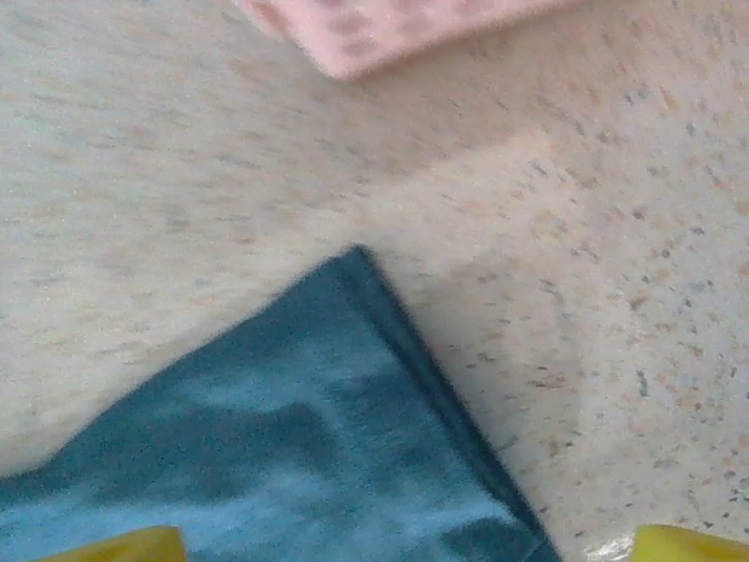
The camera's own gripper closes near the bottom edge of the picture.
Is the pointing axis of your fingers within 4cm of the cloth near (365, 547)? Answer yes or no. no
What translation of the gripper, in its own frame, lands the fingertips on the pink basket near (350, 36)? left 1.4cm, up 8.1cm, forward 8.9cm
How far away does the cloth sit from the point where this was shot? 17.6cm
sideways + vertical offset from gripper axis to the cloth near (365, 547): left 1.2cm, down 6.2cm
